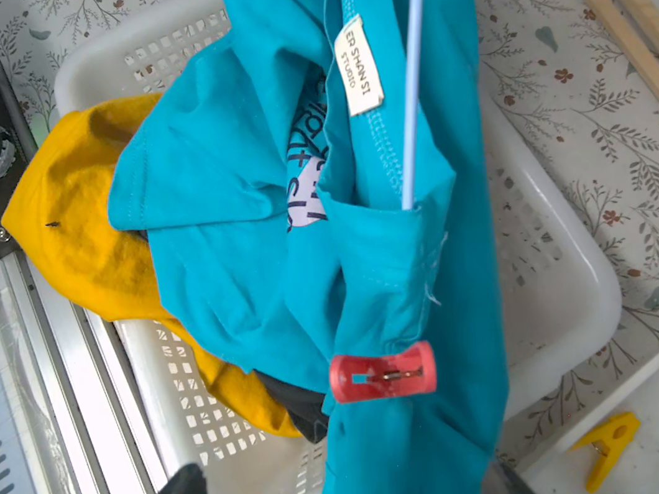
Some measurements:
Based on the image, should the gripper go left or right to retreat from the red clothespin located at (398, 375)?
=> left
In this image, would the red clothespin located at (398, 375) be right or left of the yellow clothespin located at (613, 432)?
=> left
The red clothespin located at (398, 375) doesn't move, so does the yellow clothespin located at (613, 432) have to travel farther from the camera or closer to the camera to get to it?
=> closer
